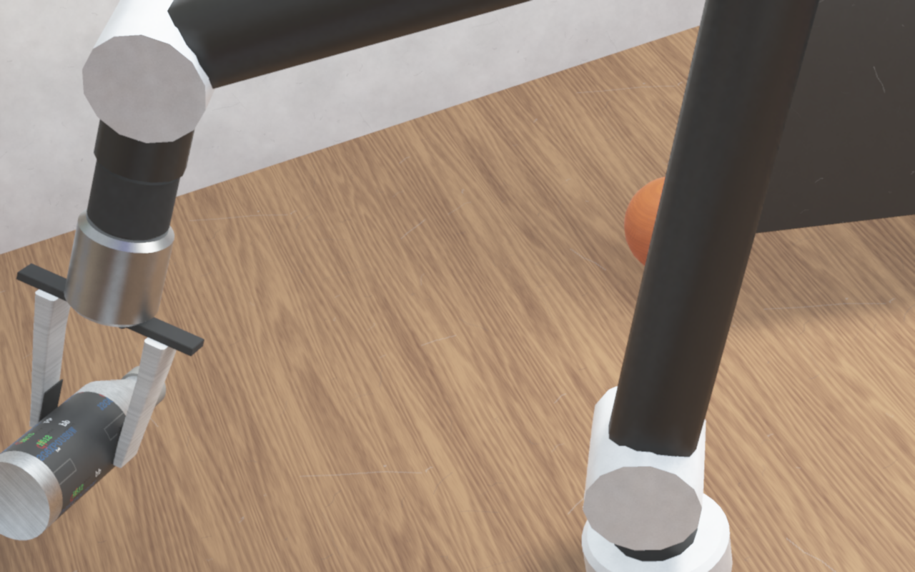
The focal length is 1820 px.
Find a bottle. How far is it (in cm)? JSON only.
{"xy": [62, 456], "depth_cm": 112.3}
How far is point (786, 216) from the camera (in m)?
1.277
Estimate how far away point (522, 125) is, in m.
1.644
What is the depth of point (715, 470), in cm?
125.1
